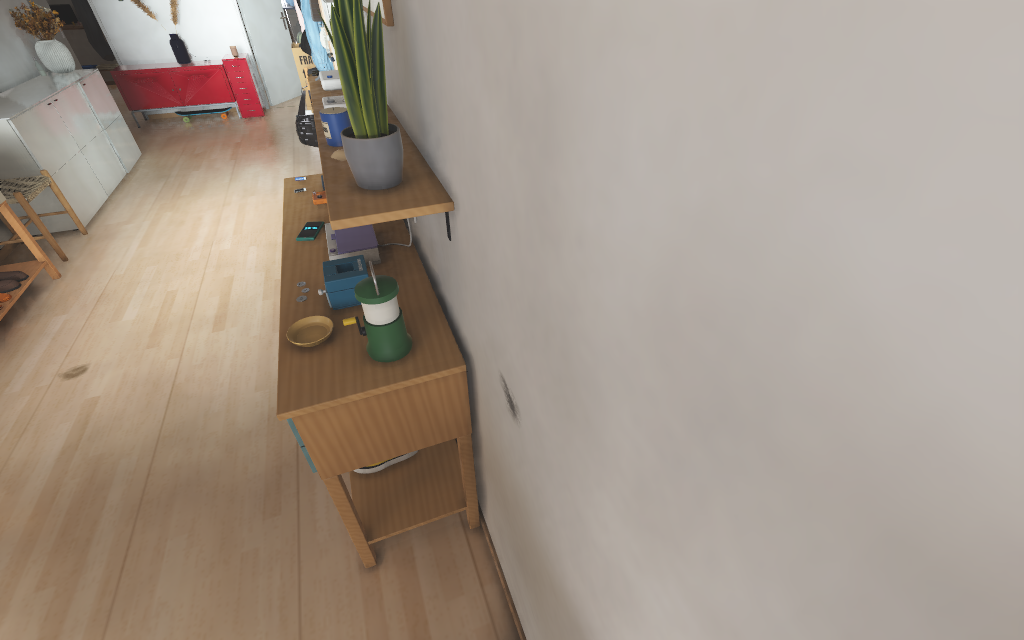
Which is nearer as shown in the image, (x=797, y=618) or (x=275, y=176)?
(x=797, y=618)

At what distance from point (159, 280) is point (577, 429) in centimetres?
344.3

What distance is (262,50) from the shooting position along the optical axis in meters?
6.16

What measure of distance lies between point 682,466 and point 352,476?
1.56 metres

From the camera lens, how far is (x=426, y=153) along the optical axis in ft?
3.48

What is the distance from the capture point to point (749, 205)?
0.24 meters

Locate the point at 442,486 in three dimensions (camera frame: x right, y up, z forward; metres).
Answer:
(-0.253, -0.605, 1.622)

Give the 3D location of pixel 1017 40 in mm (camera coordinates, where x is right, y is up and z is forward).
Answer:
(151, 83, 133)

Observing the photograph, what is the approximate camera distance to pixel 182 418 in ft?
6.78

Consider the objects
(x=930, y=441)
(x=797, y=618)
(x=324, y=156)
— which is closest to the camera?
(x=930, y=441)

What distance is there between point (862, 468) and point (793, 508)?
5.9 centimetres

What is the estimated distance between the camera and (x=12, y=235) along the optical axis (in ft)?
10.89

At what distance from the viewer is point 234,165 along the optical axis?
462.8cm

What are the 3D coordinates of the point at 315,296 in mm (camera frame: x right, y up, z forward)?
(-601, 72, 1364)

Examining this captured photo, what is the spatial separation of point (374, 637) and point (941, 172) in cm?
172.2

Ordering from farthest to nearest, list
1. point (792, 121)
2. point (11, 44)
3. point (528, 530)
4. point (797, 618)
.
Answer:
point (11, 44) > point (528, 530) > point (797, 618) > point (792, 121)

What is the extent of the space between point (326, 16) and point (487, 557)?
256.6cm

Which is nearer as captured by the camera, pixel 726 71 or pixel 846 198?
pixel 846 198

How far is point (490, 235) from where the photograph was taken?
2.329 feet

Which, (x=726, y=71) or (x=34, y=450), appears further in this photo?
(x=34, y=450)

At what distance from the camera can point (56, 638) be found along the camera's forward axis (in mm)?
1396

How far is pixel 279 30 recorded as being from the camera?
6401 millimetres

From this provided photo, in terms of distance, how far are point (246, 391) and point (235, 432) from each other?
25.3 centimetres
